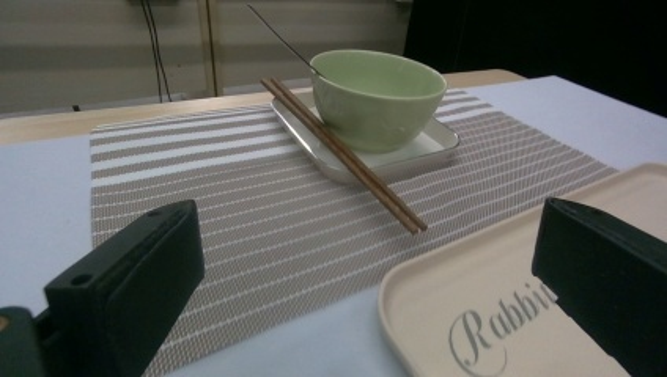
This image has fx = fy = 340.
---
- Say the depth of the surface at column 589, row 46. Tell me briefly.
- Roughly 1068 mm.
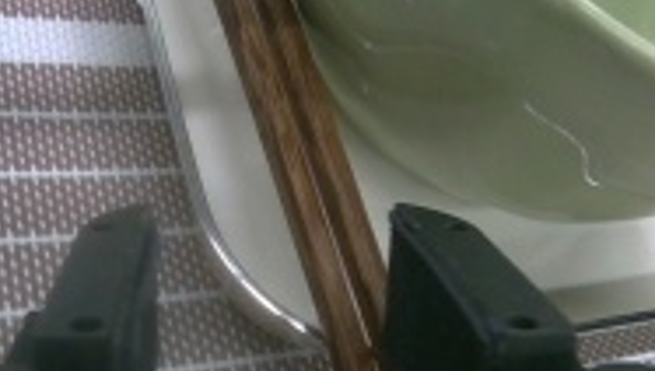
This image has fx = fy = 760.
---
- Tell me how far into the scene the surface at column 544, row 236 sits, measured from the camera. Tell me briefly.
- The depth is 181 mm.
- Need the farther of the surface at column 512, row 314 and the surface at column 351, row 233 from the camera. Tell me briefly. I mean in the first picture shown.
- The surface at column 351, row 233, it's more distant.
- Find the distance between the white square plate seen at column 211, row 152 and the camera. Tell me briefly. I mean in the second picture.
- Roughly 148 mm.
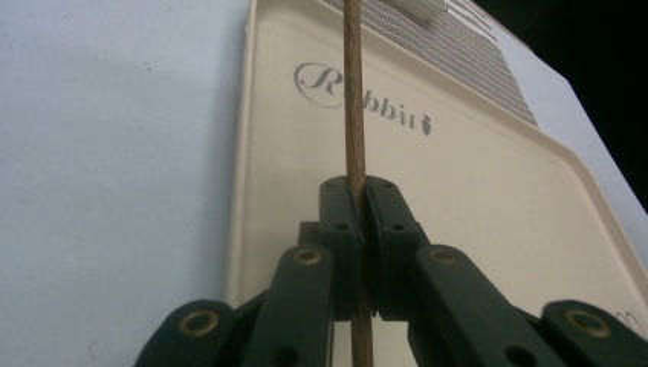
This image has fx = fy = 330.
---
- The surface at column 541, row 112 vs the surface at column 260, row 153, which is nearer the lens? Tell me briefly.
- Looks like the surface at column 260, row 153.
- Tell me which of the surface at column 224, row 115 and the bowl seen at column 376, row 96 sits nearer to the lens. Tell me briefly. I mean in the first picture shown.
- The nearer one is the bowl seen at column 376, row 96.
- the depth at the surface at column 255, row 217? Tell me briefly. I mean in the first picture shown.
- 235 mm, roughly.
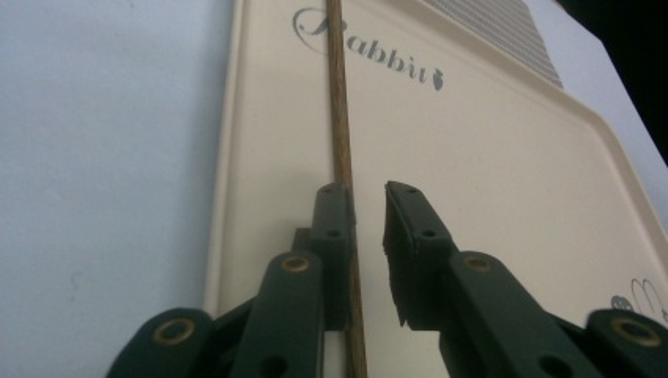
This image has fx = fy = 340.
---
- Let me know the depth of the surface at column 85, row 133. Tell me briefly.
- Estimated at 94 mm.
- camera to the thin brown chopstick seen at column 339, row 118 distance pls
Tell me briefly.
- I'd say 146 mm.
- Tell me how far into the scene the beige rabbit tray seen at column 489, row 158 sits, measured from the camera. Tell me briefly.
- I'd estimate 207 mm.
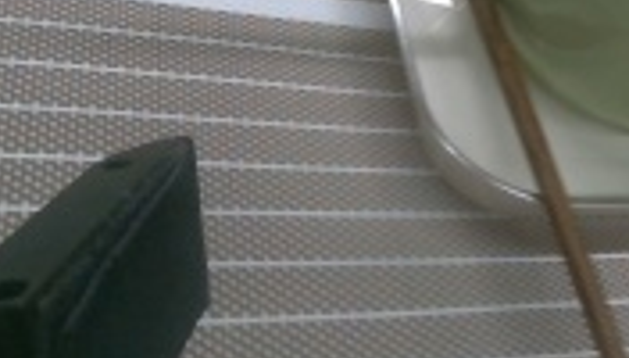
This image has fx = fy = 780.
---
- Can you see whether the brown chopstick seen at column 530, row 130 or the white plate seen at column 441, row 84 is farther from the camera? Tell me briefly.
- The white plate, it's more distant.
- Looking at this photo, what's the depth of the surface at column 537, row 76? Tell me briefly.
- I'd estimate 216 mm.
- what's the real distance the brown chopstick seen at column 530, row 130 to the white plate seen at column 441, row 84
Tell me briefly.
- Straight line: 37 mm.
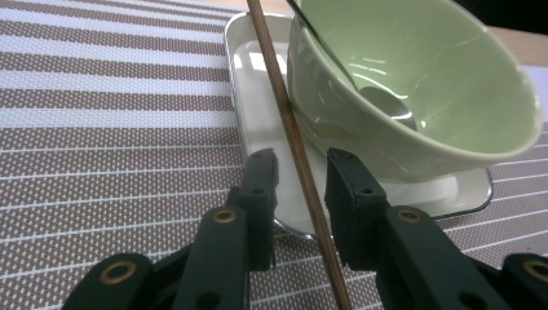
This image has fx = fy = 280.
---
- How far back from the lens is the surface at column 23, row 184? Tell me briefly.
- The camera is 114 mm from the surface at column 23, row 184.
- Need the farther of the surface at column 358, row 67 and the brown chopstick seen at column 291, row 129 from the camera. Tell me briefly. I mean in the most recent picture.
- The surface at column 358, row 67, I'd say.
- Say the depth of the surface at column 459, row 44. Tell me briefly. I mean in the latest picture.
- Looks like 160 mm.
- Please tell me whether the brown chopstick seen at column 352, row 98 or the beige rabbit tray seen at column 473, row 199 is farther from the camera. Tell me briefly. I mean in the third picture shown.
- I'd go with the beige rabbit tray.
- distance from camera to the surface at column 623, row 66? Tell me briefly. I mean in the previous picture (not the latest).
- Approximately 181 mm.
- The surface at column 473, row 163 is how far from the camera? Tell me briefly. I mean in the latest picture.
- About 100 mm.
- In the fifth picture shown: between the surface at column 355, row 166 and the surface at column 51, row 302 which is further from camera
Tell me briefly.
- I think the surface at column 355, row 166.
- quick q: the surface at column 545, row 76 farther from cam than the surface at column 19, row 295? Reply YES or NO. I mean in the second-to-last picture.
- YES
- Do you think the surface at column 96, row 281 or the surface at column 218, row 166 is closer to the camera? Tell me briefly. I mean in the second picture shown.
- The surface at column 96, row 281, I think.
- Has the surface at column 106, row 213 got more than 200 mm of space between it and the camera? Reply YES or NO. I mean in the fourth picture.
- NO
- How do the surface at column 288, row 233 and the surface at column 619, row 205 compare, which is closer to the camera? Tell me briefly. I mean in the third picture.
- Closer: the surface at column 288, row 233
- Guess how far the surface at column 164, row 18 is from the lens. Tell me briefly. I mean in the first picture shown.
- I'd say 1191 mm.
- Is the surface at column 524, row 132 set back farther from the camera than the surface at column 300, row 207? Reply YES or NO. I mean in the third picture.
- YES
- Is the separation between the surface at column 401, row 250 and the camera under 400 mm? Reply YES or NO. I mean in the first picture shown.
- YES
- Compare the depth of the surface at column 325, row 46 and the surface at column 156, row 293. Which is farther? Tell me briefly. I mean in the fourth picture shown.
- The surface at column 325, row 46 is further away.
